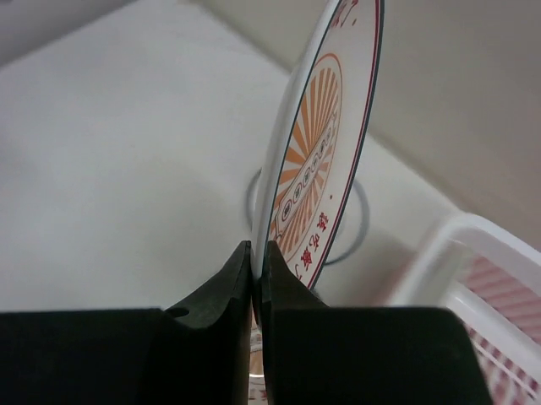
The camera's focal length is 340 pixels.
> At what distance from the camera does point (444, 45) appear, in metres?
0.412 m
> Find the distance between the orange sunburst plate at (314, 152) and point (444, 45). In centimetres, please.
35.1 cm
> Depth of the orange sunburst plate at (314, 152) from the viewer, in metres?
0.174 m
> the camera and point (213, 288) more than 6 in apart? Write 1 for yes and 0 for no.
0
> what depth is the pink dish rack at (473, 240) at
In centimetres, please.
37.5 cm
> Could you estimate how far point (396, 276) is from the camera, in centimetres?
48.4 cm
